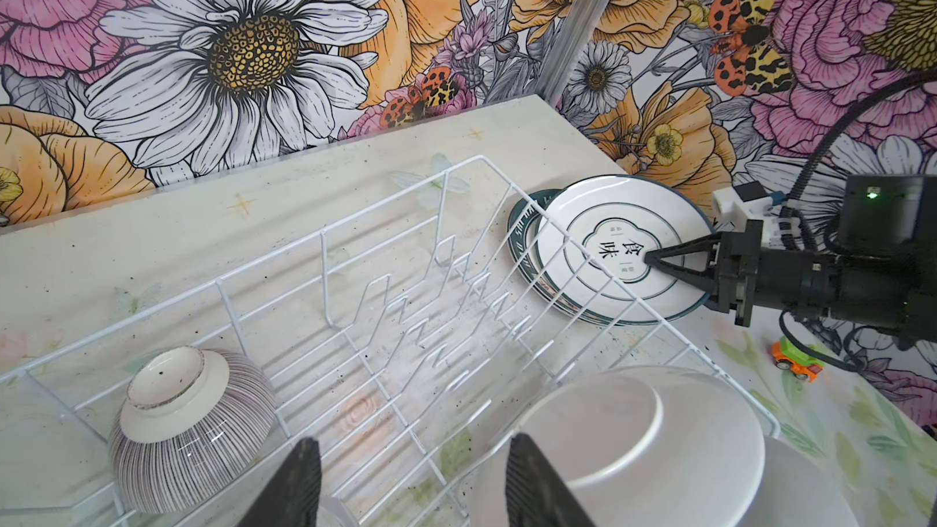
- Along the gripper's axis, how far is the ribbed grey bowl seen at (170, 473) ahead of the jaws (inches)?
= 3.9
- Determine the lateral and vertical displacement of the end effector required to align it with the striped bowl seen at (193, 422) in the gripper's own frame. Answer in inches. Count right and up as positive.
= -5.6, -5.0
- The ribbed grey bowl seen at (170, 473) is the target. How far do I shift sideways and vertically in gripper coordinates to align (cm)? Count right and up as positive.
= -15.3, -14.8
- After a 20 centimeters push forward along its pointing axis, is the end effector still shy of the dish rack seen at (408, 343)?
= yes
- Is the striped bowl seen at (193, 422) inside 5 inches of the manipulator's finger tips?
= no
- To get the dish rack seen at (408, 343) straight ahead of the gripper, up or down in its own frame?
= down
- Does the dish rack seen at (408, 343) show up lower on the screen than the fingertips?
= no
